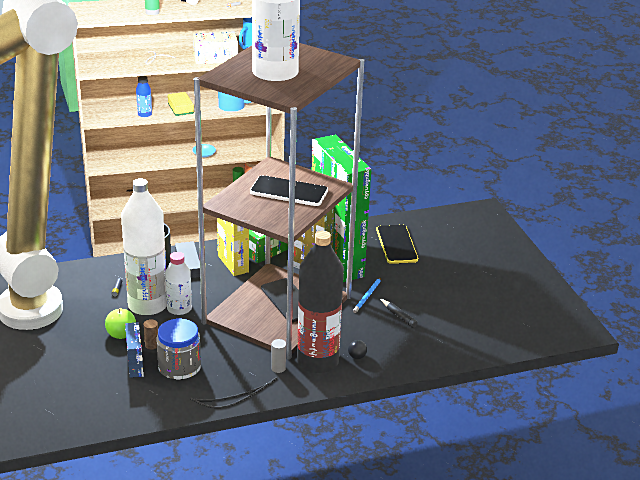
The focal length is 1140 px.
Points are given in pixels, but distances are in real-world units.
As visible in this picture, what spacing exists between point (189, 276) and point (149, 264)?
0.09 meters

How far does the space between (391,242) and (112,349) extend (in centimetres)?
73.7

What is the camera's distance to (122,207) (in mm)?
3725

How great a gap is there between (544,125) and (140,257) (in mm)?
2653

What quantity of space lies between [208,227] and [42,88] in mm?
1767

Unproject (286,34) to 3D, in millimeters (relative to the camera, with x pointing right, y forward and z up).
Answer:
(-62, 2111, 380)

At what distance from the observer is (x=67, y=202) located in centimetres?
406.3

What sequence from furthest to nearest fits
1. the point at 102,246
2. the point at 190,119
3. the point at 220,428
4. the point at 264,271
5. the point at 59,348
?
the point at 102,246 > the point at 190,119 > the point at 264,271 > the point at 59,348 > the point at 220,428

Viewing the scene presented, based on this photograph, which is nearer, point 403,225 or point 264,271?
point 264,271

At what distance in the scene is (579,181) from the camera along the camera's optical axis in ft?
14.11

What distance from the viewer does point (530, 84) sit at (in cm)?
498.5

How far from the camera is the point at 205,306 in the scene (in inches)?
96.37

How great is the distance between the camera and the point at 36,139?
2248mm

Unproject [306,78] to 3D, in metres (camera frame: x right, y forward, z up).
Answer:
(-0.026, 2.171, 0.307)

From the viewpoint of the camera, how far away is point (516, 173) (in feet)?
14.22

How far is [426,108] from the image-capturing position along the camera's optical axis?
15.624ft

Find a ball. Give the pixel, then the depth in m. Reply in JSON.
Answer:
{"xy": [357, 349], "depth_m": 2.366}

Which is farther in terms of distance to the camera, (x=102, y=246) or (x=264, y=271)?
(x=102, y=246)
